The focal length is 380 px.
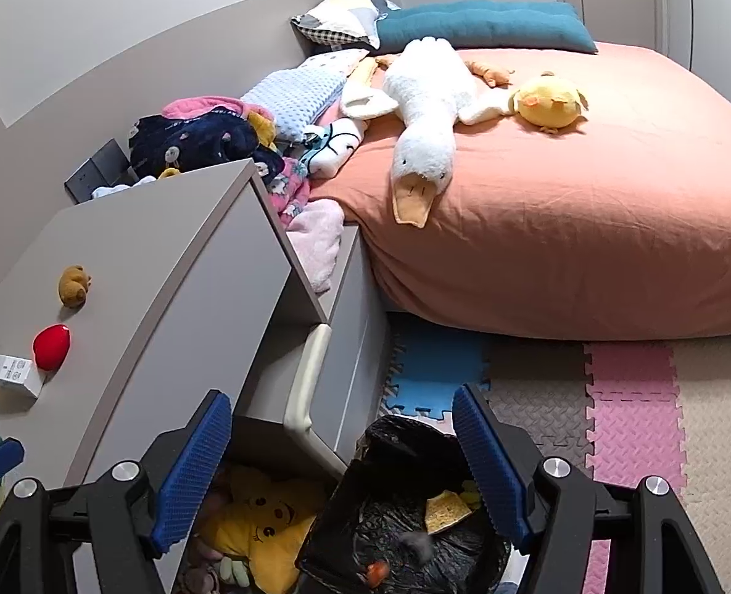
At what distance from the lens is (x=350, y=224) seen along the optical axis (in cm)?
81.9

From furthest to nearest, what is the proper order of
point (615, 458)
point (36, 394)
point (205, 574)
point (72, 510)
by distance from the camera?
point (615, 458) → point (205, 574) → point (36, 394) → point (72, 510)

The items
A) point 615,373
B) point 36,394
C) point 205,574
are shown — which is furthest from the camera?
point 615,373

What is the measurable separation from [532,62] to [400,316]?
1179 millimetres

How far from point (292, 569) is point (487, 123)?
120.9cm

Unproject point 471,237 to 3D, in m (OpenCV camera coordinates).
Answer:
(0.223, -0.124, 0.769)

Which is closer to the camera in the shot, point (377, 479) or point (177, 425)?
point (177, 425)

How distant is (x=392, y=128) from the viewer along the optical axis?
0.977 m

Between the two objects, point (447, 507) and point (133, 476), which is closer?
point (133, 476)

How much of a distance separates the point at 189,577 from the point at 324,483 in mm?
425

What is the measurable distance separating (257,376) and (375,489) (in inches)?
15.49

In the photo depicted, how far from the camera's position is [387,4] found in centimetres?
167.9

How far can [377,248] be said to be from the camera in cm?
84.7

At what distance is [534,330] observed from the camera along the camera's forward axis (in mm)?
928

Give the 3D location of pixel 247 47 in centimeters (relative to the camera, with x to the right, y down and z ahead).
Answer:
(-42.4, -92.7, 113.5)

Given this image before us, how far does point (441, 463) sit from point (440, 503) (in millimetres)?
106

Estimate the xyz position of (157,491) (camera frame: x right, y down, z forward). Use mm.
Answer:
(-45, 43, 66)

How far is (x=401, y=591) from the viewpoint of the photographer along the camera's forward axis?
629 mm

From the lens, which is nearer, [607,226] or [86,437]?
[86,437]

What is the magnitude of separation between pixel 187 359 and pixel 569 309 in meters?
0.847

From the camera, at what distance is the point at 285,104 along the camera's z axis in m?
0.886

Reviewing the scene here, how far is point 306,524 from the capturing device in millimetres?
736

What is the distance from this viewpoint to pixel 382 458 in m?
0.742
